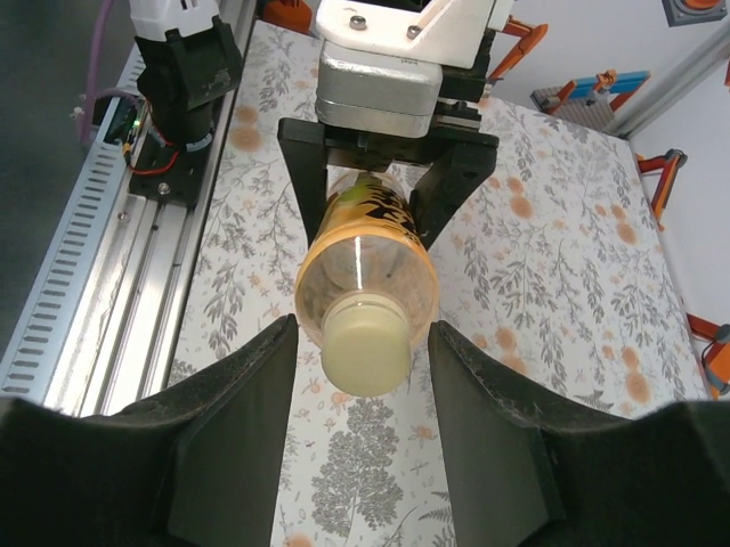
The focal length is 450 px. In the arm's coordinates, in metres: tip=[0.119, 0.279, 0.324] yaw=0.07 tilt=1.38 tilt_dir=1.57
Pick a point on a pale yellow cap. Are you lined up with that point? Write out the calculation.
Pale yellow cap: pixel (365, 350)
Going straight down, the gripper lands at: (361, 329)
Offset right in the image ~ 0.000 m
Offset up in the image ~ -0.008 m
Image right, in the arm's axes = (cos(yaw), sin(yaw)) = (cos(0.07), sin(0.07)) = (0.998, 0.070)
Image up, in the arm's axes = (-sin(yaw), cos(yaw)) = (-0.070, 0.998)
Move = offset right * image right + offset up * image up = 0.000 * (0.998, 0.070) + (-0.008) * (-0.070, 0.998) = (0.001, -0.008) m
Goal = tip + move = (0.119, 0.279) + (0.001, -0.008) = (0.120, 0.271) m
Distance to move = sqrt(0.001**2 + (-0.008)**2) = 0.008 m
Lined up (within 0.02 m)? 0.008 < 0.02, so yes
